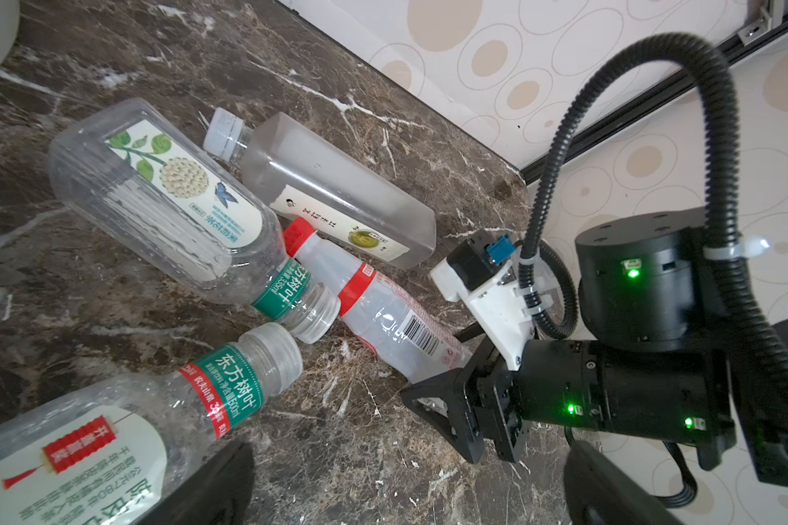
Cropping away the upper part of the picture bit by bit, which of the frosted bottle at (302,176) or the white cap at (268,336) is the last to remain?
the white cap
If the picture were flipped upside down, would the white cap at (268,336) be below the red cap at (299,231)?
no
